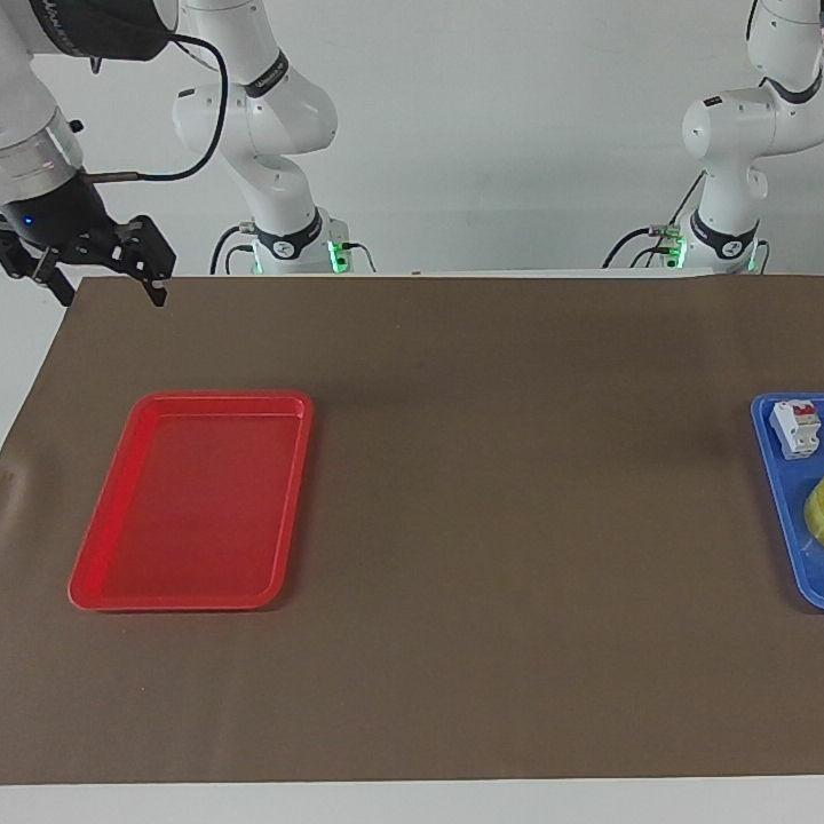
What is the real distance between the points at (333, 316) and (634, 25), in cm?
93.4
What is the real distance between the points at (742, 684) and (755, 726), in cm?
4.7
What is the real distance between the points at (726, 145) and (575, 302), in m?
0.344
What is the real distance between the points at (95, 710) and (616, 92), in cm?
153.9
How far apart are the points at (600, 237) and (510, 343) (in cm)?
92.3
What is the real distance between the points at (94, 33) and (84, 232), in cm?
16.3
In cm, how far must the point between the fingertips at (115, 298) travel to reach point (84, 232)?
12.3
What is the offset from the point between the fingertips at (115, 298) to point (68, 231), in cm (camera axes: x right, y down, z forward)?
2.9, -3.6, -12.1
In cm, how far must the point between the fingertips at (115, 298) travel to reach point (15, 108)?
23.7
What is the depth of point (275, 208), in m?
1.212
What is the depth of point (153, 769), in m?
0.781
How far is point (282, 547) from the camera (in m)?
0.927
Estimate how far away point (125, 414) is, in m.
1.047
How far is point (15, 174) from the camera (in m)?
0.531
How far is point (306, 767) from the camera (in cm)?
78.7
